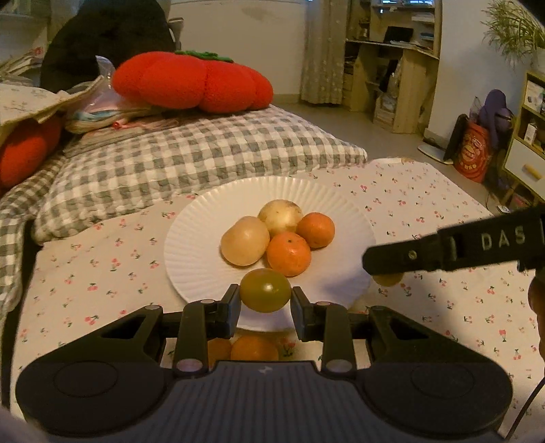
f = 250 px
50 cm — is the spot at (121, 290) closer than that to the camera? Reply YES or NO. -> YES
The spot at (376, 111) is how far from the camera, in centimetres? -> Looks like 174.2 cm.
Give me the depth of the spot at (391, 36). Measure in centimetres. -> Its depth is about 154.6 cm.
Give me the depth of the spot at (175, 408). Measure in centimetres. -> About 4.4 cm.
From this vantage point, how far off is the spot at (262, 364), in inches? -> It's 2.4 in away.
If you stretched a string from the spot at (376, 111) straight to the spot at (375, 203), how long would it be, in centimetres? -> Somewhere around 182.6 cm.
